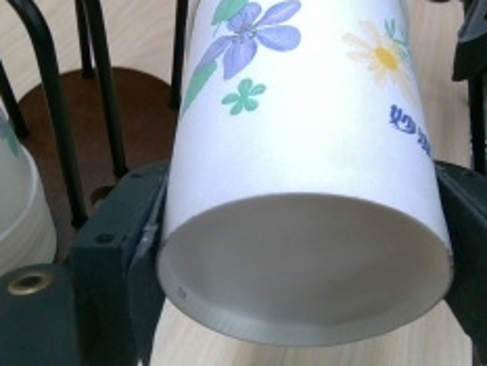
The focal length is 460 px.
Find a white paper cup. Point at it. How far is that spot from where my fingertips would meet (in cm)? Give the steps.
Where the fingertips would meet: at (293, 195), depth: about 11.4 cm
White paper cup: at (306, 260), depth: about 7.4 cm
Forward = object depth - fingertip depth = 7.4 - 11.4 = -4.0 cm
Right of the fingertips: about -0.1 cm
Down from the fingertips: about 0.8 cm
Straight-line distance = sqrt(forward^2 + right^2 + down^2) = sqrt((-4.0)^2 + (-0.1)^2 + 0.8^2) = 4.1 cm
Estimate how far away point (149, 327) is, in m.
0.076
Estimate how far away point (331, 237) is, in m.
0.069
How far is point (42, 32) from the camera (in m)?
0.149
